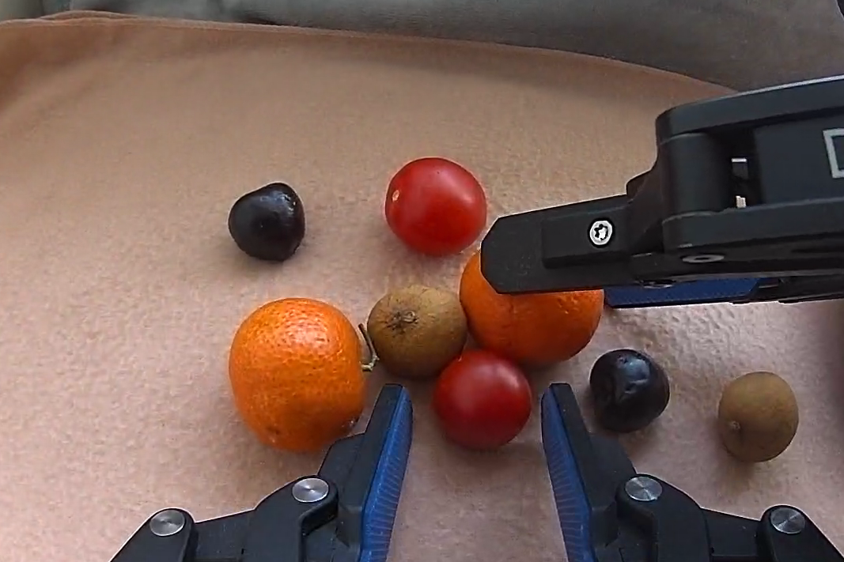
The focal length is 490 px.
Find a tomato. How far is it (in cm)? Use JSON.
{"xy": [436, 201], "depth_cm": 14.8}
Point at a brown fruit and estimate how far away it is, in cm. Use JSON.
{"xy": [756, 405], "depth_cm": 12.3}
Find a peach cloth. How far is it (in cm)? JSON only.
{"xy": [84, 366], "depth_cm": 10.7}
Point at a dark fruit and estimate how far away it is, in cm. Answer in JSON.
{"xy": [629, 387], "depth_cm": 12.6}
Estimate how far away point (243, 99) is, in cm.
19.3
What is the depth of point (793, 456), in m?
0.135
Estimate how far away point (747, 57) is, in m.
0.250
